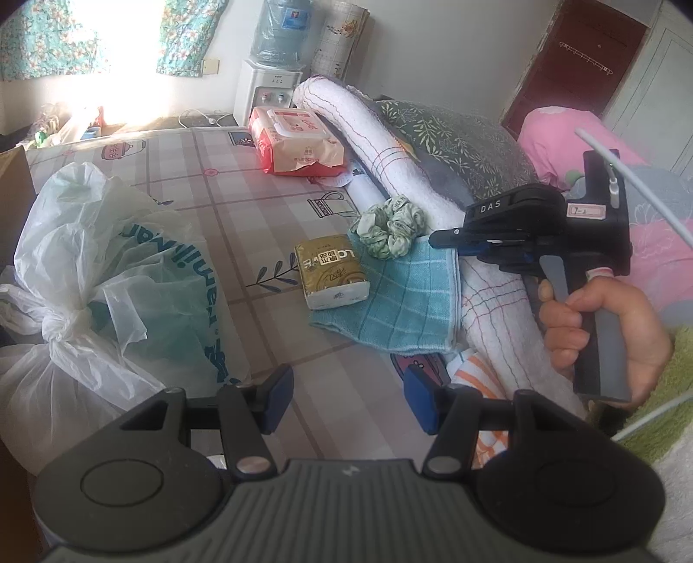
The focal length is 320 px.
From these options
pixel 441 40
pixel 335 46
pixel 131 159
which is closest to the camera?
pixel 131 159

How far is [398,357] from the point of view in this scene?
11.54 inches

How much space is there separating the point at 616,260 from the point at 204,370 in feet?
0.973

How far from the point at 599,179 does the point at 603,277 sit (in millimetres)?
75

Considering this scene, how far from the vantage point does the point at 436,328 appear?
0.992 ft

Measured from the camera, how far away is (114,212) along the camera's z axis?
0.173 meters

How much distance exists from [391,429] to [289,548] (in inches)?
8.85

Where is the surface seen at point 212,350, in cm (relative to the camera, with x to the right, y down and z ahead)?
(-9.3, 3.7, 20.3)

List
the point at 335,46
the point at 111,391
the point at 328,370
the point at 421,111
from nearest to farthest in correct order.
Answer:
the point at 111,391 < the point at 328,370 < the point at 421,111 < the point at 335,46

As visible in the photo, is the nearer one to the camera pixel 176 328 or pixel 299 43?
pixel 176 328

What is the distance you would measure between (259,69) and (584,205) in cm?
157.1

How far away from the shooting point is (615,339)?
16.0 centimetres

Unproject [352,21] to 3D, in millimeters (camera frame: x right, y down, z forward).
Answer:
(11, -1424, 1233)

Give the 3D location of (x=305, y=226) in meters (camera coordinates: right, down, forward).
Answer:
(-0.053, -0.082, 0.372)

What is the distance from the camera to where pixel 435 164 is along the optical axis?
15.62 inches

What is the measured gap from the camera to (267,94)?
1.353 m

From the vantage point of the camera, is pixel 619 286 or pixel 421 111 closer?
pixel 619 286

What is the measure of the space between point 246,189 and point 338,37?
1511 mm

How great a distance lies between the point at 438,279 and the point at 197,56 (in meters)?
1.715

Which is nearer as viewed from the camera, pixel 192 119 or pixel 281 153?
pixel 281 153

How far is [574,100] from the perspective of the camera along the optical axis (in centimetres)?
173.4

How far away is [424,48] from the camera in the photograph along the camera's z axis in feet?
5.252

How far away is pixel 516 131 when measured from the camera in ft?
7.468
